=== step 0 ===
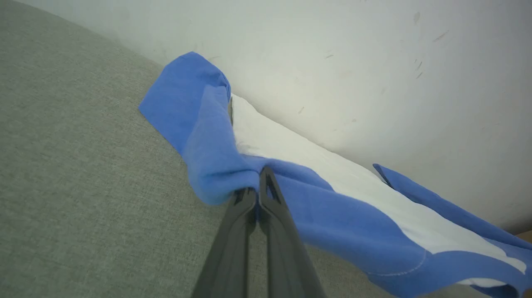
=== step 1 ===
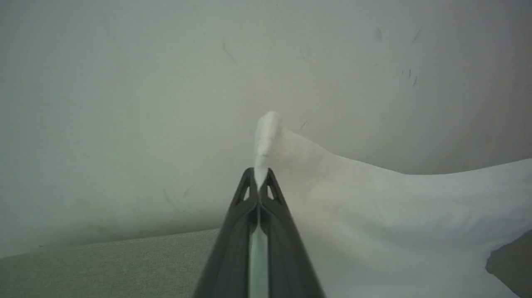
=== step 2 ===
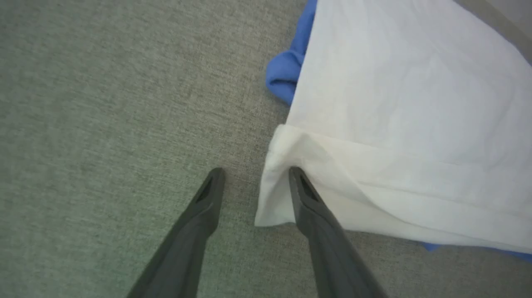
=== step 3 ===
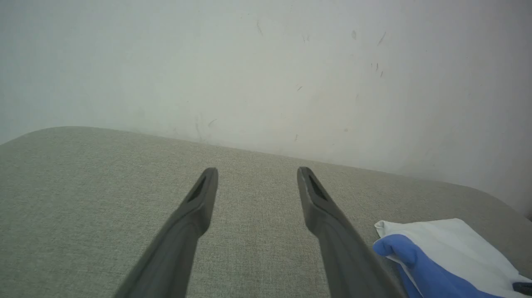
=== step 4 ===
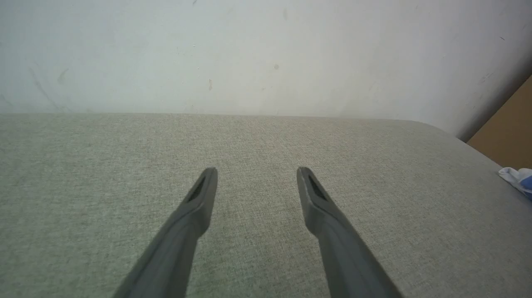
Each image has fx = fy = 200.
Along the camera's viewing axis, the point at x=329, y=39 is 40.1 cm out.
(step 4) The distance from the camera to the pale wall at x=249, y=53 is 37.0 cm.
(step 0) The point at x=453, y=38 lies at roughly 35.6 cm from the camera.
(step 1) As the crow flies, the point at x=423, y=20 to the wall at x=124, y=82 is 39.1 cm.
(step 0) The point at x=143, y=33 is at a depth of 40.8 cm.
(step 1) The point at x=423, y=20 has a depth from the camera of 25.5 cm.
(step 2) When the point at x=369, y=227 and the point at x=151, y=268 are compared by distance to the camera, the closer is the point at x=151, y=268.
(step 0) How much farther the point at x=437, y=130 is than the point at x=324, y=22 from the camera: 13.5 cm.
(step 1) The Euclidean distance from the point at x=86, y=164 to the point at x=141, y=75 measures 18.7 cm.
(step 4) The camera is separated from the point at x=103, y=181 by 14.2 cm.
